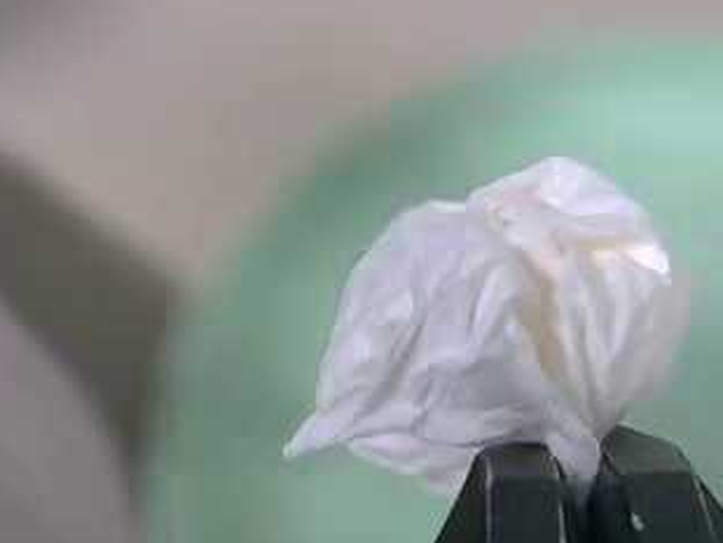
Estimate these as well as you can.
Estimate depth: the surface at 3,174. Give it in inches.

9.9 inches.

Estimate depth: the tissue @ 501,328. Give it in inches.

3.7 inches.

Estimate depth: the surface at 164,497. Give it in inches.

7.1 inches.

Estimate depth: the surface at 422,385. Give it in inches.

3.9 inches.

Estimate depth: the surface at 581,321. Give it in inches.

3.7 inches.

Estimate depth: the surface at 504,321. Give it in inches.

3.7 inches.

